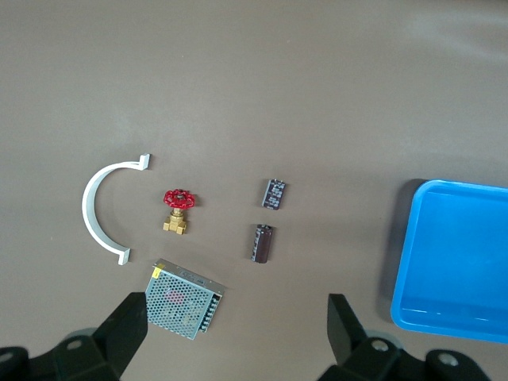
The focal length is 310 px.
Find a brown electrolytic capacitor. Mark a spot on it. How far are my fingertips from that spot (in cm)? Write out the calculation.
Where the fingertips would meet: at (237, 310), depth: about 16.4 cm
Brown electrolytic capacitor: at (263, 230), depth: about 51.6 cm
Forward = object depth - fingertip depth = 51.6 - 16.4 = 35.2 cm
Right of the fingertips: about 2.3 cm
Down from the fingertips: about -0.1 cm
Straight-line distance = sqrt(forward^2 + right^2 + down^2) = sqrt(35.2^2 + 2.3^2 + (-0.1)^2) = 35.3 cm
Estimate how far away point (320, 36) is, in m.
0.499
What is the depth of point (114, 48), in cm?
51.2
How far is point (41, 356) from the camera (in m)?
0.107
